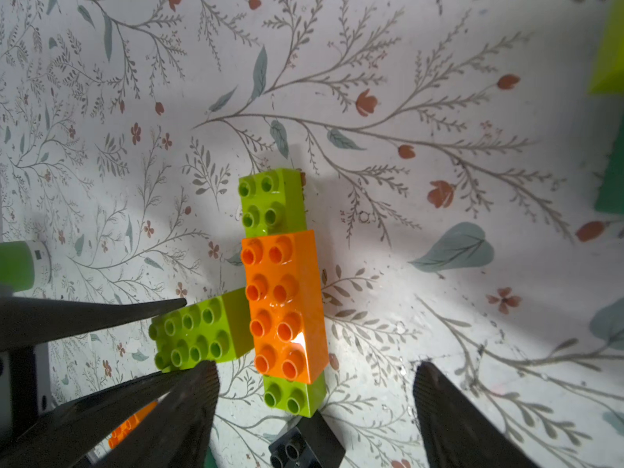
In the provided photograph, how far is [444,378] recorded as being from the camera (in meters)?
0.08

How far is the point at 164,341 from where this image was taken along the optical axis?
0.15 m

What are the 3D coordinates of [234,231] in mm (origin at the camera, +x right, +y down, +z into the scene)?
(-55, -2, 187)

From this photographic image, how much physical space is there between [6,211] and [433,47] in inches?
25.13

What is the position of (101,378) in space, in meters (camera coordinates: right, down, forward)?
(-0.250, 0.160, 0.319)

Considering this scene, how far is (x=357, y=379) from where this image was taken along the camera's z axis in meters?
0.15

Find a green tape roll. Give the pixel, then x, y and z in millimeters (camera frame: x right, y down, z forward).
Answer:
[6,265], at (-369, 35, 323)

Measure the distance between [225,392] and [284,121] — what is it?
19.4 centimetres

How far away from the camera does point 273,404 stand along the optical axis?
0.467 ft

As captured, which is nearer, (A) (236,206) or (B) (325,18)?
(B) (325,18)

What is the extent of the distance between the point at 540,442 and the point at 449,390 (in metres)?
0.08

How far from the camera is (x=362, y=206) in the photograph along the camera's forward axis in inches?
5.45

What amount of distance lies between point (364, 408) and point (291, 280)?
8.9cm

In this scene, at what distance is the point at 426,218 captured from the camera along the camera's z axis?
12.3 cm

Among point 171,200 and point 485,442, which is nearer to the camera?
point 485,442

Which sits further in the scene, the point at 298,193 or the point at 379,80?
the point at 298,193

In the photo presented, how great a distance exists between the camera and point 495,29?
0.10 meters

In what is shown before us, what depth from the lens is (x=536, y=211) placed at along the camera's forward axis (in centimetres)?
10.3
